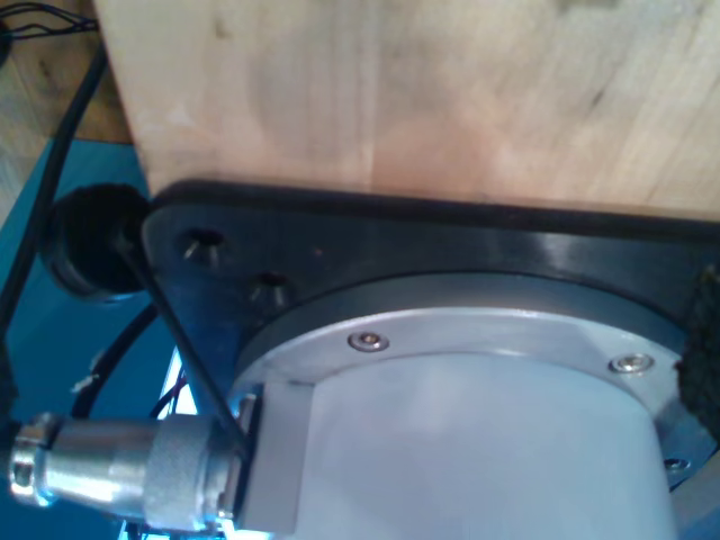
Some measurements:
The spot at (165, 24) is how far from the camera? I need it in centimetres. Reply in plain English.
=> 10.6 cm from the camera.
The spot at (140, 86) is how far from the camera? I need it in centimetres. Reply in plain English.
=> 11.6 cm from the camera.
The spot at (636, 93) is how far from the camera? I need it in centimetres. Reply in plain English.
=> 10.9 cm from the camera.
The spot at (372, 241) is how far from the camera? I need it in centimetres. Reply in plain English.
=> 13.2 cm from the camera.
